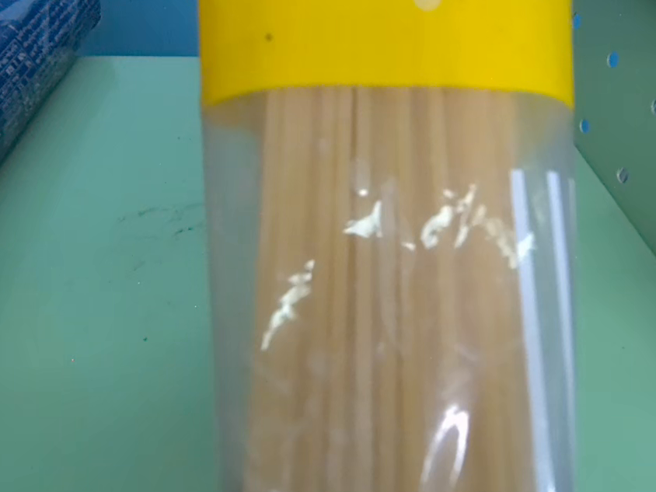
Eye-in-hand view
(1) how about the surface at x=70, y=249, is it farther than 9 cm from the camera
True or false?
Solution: true
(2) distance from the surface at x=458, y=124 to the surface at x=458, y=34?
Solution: 1.2 cm
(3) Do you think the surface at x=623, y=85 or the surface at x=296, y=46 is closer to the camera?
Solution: the surface at x=296, y=46
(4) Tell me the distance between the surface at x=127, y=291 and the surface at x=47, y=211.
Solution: 4.2 cm
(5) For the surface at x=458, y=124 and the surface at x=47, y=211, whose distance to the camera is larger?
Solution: the surface at x=47, y=211
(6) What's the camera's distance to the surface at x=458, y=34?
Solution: 6.8 cm
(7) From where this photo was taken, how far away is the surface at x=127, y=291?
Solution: 15.8 cm
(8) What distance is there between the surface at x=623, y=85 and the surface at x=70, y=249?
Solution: 19.6 cm
